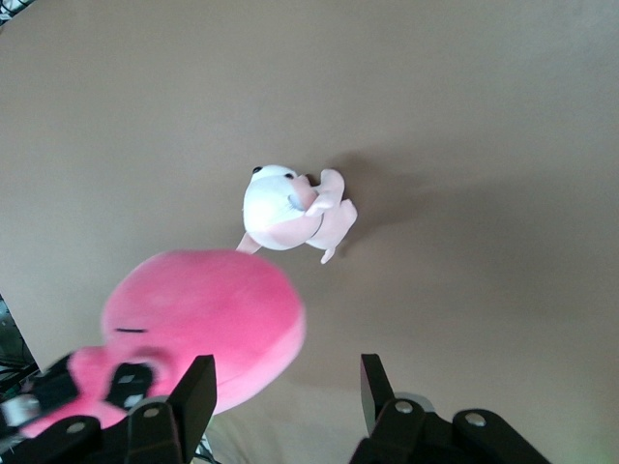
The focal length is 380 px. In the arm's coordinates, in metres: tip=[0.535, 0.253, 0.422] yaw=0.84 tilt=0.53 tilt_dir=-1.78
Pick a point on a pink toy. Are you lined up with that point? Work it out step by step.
Pink toy: at (203, 319)
Spot straight below the gripper: (440, 176)
Offset right in the image ≈ -0.075 m
Offset up in the image ≈ -0.014 m
Image right, in the arm's axes = (cos(yaw), sin(yaw)) = (cos(0.84), sin(0.84)) = (0.667, 0.745)
Image up, in the arm's axes = (-sin(yaw), cos(yaw)) = (-0.745, 0.667)
Move = offset right · image right + offset up · image up = -0.075 · (0.667, 0.745) + (-0.014) · (-0.745, 0.667) = (-0.040, -0.065) m
Goal = tip + move = (0.535, 0.253) + (-0.040, -0.065) = (0.495, 0.188) m
Length of the move = √((-0.040)² + (-0.065)²) = 0.076 m
Lined up (within 0.02 m)? 0.076 ≥ 0.02, so no
